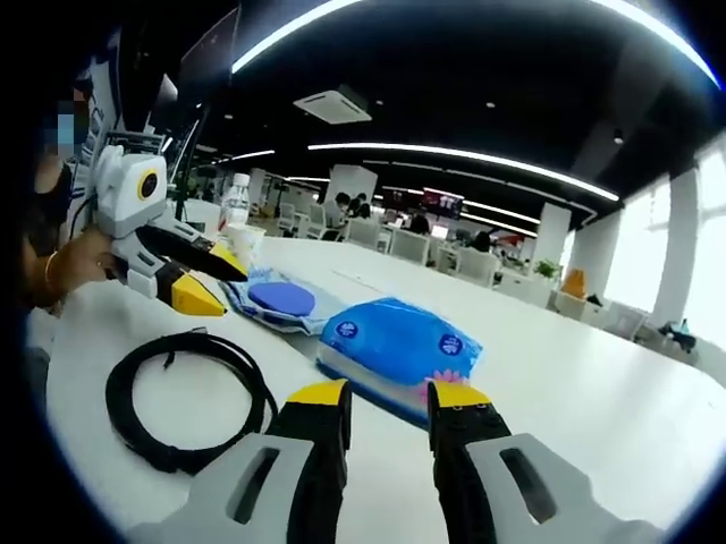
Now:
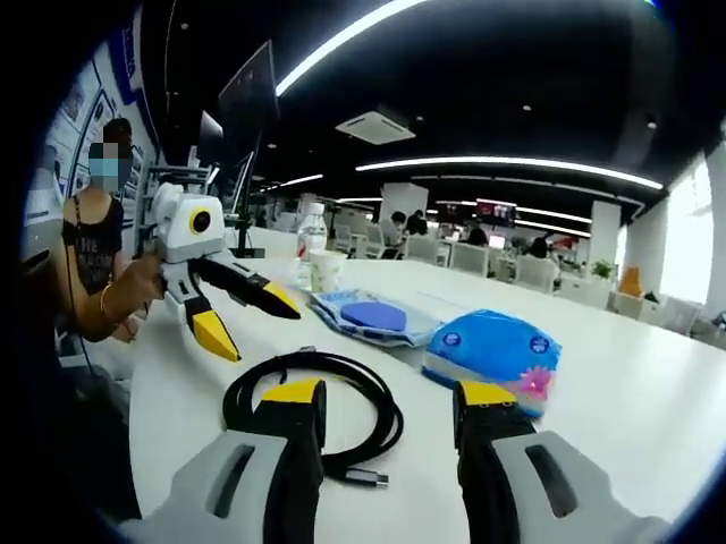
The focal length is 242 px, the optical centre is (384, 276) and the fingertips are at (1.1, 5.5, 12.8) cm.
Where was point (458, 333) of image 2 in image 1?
[355, 323]
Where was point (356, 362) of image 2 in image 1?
[239, 347]
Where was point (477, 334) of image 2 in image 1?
[377, 326]
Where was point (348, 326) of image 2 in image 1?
[249, 308]
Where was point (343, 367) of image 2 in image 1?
[226, 353]
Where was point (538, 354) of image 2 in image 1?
[448, 355]
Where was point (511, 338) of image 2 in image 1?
[417, 333]
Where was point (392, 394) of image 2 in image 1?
[266, 385]
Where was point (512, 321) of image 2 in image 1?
[420, 314]
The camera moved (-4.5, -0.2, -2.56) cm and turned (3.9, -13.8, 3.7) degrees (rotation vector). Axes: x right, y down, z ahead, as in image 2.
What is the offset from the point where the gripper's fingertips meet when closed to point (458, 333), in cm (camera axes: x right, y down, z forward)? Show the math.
In image 1: (355, 323)
Lens distortion: too large to triangulate
Estimated depth ≈ 22.5 cm
Right of the camera ≈ 7.3 cm
Down from the camera ≈ 5.6 cm
From the fingertips = (right, down, depth) - fingertips = (7.3, 5.6, 22.5) - (1.1, 5.5, 12.8) = (6.2, 0.1, 9.7) cm
Between the fingers? no
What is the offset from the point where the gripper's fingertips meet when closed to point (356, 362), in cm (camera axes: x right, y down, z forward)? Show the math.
In image 1: (239, 347)
Lens distortion: too large to triangulate
Estimated depth ≈ 20.5 cm
Right of the camera ≈ -2.5 cm
Down from the camera ≈ 7.6 cm
From the fingertips = (right, down, depth) - fingertips = (-2.5, 7.6, 20.5) - (1.1, 5.5, 12.8) = (-3.6, 2.1, 7.7) cm
Between the fingers? no
